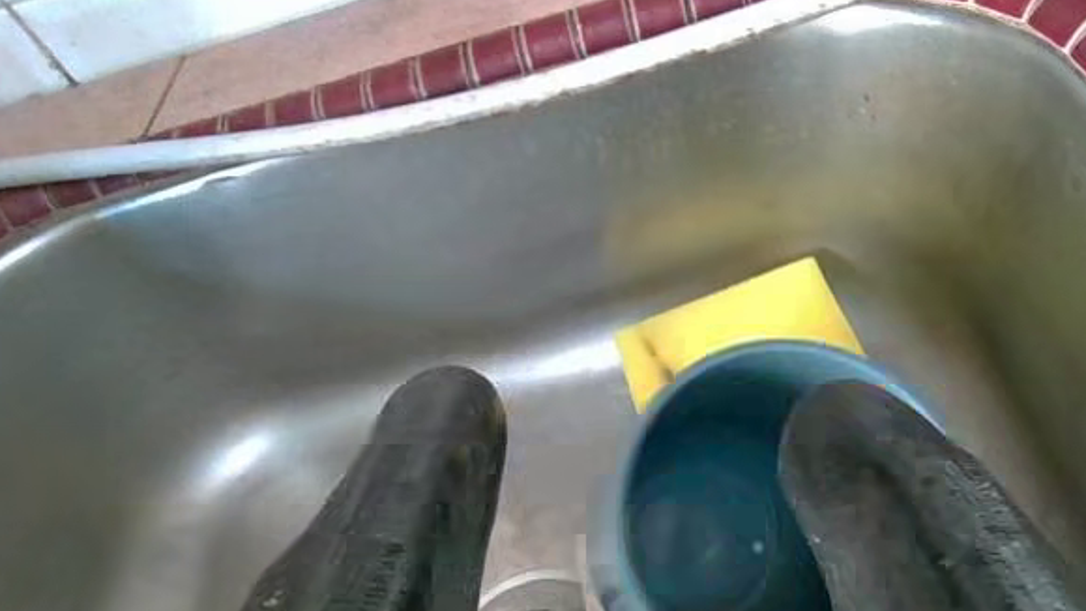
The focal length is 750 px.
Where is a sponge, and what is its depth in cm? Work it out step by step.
Pixel: (787, 302)
Edge pixels: (621, 362), (837, 304)
Apparent size = sqrt((837 - 621)^2 + (362 - 304)^2) = 224 px
True size ≈ 9.3 cm
Depth = focal length * true size / apparent size = 750 * 9.3 / 224 = 31.1 cm
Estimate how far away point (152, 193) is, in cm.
27.7
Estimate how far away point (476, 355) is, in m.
0.35
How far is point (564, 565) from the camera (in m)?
0.31
